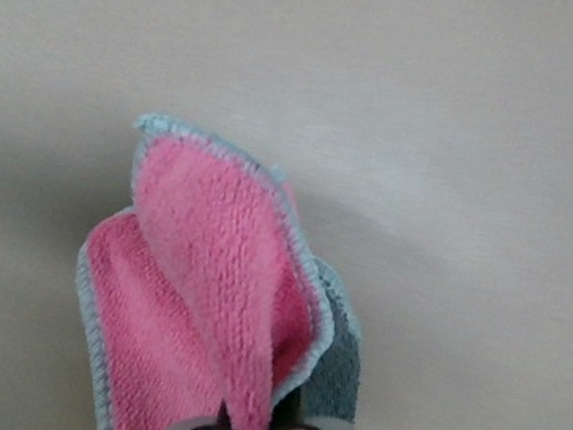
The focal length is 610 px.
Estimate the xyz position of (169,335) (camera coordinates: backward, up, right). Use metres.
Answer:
(-0.166, -0.032, -0.031)

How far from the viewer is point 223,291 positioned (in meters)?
0.137

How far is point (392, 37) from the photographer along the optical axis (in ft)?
0.791

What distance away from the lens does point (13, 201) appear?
238mm

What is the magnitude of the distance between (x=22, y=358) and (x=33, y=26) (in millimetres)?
127

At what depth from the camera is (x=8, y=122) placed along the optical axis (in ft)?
0.774

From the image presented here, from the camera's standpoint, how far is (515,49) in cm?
24.4

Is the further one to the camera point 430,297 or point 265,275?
point 430,297

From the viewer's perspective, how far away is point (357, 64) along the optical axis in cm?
24.1

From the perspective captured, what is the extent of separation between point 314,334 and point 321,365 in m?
0.023

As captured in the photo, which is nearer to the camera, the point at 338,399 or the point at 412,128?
the point at 338,399

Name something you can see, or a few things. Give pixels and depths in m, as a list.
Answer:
- cloth (204, 296): 0.138 m

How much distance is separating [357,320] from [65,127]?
137 mm

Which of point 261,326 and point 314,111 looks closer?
point 261,326

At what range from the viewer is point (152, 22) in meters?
0.236

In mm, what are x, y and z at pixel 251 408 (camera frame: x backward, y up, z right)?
(-128, -39, -7)

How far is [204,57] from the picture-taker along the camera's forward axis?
0.238 meters
